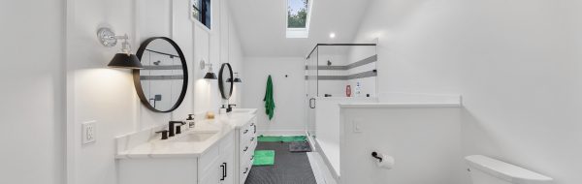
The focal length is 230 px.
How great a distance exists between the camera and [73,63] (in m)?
1.15

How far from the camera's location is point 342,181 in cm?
184

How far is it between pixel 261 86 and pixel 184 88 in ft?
10.6

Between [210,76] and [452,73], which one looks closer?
[452,73]

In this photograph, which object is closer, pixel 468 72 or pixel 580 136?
pixel 580 136

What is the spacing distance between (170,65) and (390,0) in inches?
111

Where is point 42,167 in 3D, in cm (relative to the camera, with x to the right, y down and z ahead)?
(-111, 33, 103)

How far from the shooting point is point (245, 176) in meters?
2.74

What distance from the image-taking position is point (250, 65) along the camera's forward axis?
546 centimetres

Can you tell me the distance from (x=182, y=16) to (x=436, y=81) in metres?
2.58

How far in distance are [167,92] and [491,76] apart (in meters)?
2.50

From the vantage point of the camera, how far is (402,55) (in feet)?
9.41

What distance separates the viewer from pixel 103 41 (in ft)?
4.35

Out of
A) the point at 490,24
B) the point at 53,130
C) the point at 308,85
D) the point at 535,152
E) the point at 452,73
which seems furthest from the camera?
the point at 308,85

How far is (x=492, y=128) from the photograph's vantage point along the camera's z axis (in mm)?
1644

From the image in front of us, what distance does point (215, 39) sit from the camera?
3.34 m

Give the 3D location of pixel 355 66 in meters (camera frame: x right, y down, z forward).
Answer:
(1.26, -0.50, 4.52)

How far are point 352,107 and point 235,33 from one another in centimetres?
340

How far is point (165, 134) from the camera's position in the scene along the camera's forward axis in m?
1.82

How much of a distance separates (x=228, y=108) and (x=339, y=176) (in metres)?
2.26

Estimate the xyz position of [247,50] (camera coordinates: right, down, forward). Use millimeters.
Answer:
(-975, -931, 5234)

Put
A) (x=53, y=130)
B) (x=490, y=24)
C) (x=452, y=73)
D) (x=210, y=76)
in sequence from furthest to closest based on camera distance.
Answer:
(x=210, y=76) → (x=452, y=73) → (x=490, y=24) → (x=53, y=130)

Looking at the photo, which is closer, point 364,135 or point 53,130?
point 53,130
